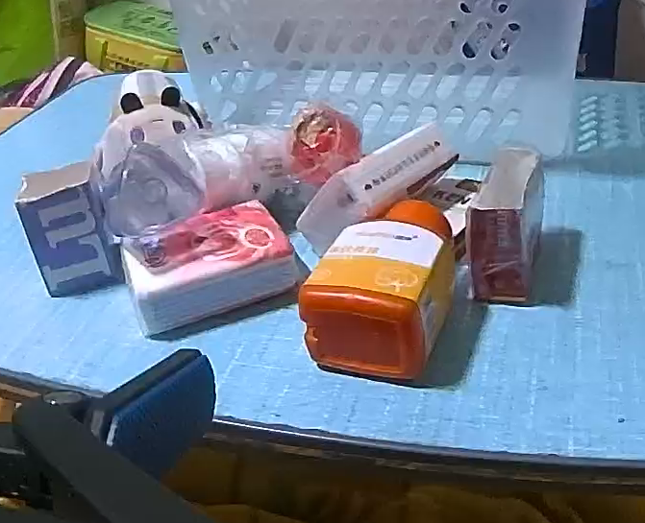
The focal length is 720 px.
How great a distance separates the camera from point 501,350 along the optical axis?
279mm

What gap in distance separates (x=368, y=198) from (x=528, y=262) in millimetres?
75

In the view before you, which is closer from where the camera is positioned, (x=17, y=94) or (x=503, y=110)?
(x=503, y=110)

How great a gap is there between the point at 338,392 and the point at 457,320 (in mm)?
63

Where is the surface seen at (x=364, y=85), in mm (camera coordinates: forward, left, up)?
(411, -24, 103)

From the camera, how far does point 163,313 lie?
30.5 centimetres

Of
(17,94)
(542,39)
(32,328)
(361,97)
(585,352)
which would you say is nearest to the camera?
(585,352)

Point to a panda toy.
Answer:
(156, 114)

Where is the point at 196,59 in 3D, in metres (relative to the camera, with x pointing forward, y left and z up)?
(0.442, 0.083, 0.127)

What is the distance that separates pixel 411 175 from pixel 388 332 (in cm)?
10.0

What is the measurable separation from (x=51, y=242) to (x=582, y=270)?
0.831ft

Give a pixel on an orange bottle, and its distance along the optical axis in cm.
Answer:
(380,291), 25.6 cm

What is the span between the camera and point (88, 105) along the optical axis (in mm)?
596

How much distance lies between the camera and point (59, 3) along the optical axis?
1.251 meters

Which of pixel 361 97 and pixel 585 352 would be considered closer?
pixel 585 352

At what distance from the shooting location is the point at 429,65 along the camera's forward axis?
389mm

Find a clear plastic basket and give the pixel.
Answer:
(377, 26)

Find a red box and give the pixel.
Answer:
(507, 224)

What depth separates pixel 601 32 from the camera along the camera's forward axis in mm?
956

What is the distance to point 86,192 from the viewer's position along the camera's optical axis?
0.327 m

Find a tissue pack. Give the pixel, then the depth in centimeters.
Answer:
[210,268], 30.6 centimeters

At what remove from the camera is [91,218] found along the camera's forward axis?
334 millimetres

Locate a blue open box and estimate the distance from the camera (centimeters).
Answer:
(67, 234), 33.4 centimeters
